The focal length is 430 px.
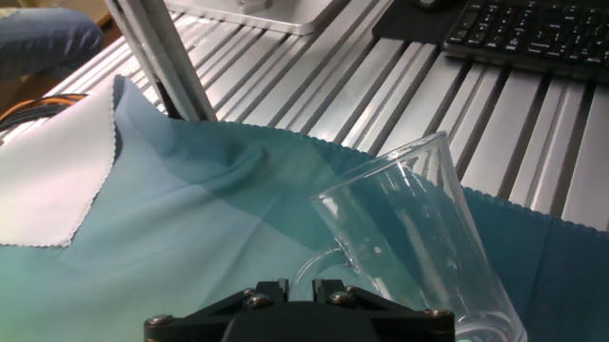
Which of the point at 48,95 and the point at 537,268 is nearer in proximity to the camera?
the point at 537,268

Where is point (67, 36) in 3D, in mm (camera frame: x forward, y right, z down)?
(980, -546, -297)

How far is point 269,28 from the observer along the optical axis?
59.5 centimetres

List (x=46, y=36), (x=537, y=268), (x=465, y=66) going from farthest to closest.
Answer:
(x=46, y=36), (x=465, y=66), (x=537, y=268)

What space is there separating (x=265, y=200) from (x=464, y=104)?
0.732ft

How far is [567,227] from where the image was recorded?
1.075ft

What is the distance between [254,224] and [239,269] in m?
0.043

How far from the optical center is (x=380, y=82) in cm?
48.5

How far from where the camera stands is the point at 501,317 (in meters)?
0.261

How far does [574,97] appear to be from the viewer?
41.7 centimetres

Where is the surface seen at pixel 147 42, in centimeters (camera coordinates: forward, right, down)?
(33.4, -12.4, -9.7)

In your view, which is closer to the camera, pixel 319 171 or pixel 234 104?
pixel 319 171

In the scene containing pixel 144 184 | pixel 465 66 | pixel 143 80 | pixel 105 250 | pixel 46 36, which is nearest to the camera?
pixel 105 250

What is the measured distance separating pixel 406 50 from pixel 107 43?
34.54 inches

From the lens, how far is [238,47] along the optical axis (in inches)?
22.81

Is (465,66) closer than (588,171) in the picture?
No

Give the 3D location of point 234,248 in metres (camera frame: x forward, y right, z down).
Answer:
(0.364, -0.062, 0.069)

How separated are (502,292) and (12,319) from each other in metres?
0.379

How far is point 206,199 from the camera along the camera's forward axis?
15.84 inches

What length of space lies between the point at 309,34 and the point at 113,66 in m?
0.277

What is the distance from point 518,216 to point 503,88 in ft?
0.522

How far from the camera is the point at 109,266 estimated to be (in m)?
0.374

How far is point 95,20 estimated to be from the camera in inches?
47.97
